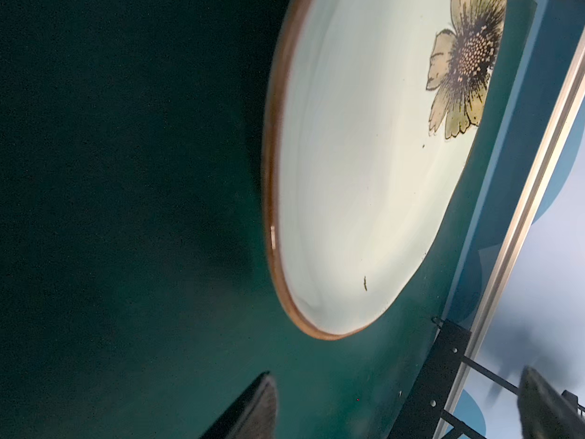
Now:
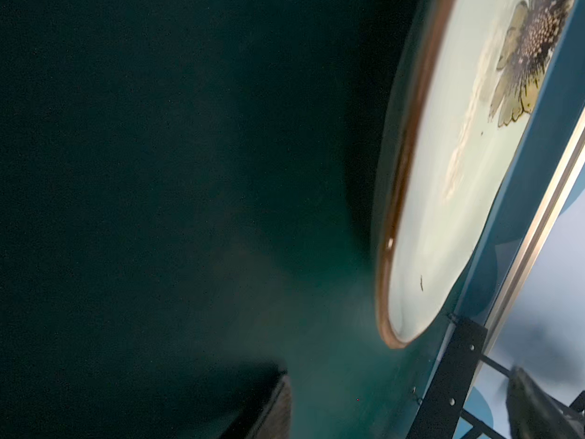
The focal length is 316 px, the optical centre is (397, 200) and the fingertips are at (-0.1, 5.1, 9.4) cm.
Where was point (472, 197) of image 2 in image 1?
[421, 203]
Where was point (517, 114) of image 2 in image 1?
[465, 126]
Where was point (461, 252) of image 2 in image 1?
[414, 254]
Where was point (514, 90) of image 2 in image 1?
[457, 105]
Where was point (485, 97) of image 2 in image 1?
[417, 115]
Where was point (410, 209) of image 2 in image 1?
[296, 214]
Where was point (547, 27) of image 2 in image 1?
[482, 48]
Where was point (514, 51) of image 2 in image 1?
[448, 71]
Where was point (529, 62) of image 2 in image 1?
[470, 80]
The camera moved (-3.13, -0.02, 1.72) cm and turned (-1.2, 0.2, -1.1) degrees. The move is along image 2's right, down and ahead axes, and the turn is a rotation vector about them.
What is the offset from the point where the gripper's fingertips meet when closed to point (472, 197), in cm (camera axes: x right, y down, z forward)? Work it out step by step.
Same point in image 1: (421, 203)
Lens distortion: small
Without the rotation = (421, 203) rotated by (1.2, -0.2, 1.1) degrees = (420, 197)
Shift in x = 420 − 472 = -52 px
Pixels from centre = 420 − 397 = 23 px
Depth = (focal length × move right − pixels from centre × move ahead) ÷ shift = (316 × (-3.13) − 23 × 1.72) ÷ (-52) = (-989.08 − 39.56) ÷ (-52) = -1028.64 ÷ (-52) = 19.8 cm
Right of the camera = (x − centre x) × depth ÷ focal length = (472 − 397) × 19.8 ÷ 316 = 4.7 cm
Down from the camera = (y − centre y) × depth ÷ focal length = (197 − 200) × 19.8 ÷ 316 = -0.2 cm
From the fingertips = (right, down, depth) − fingertips = (4.7, -0.2, 19.8) − (-0.1, 5.1, 9.4) = (4.8, -5.3, 10.4) cm
If I closed now, would that point be between the fingertips? no
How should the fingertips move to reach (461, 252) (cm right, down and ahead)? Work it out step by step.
Same point in image 1: (414, 254)
Lens distortion: small
Without the rotation = (414, 254) rotated by (1.2, -0.2, 1.1) degrees = (412, 248)
Shift in x = 412 − 461 = -49 px
Pixels from centre = 412 − 397 = 15 px
Depth = (focal length × move right − pixels from centre × move ahead) ÷ shift = (316 × (-3.13) − 15 × 1.72) ÷ (-49) = (-989.08 − 25.8) ÷ (-49) = -1014.88 ÷ (-49) = 20.7 cm
Right of the camera ≈ 4.2 cm
Down from the camera ≈ 3.2 cm
From the fingertips = (right, down, depth) − fingertips = (4.2, 3.2, 20.7) − (-0.1, 5.1, 9.4) = (4.3, -1.9, 11.3) cm
If I closed now, would that point be between the fingertips? no
